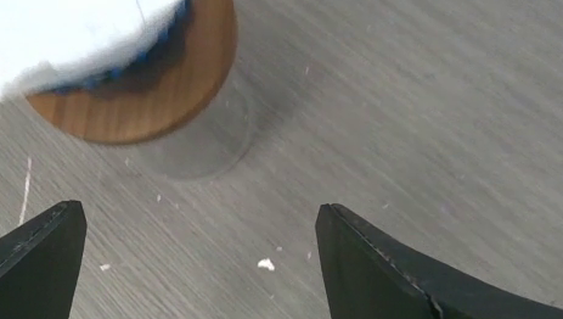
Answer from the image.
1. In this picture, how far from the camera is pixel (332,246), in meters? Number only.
0.137
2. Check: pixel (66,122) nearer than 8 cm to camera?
no
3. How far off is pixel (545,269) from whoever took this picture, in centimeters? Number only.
32.5
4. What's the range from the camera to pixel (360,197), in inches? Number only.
13.4
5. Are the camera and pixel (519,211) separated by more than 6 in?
yes
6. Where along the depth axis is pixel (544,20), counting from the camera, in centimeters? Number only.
35.8
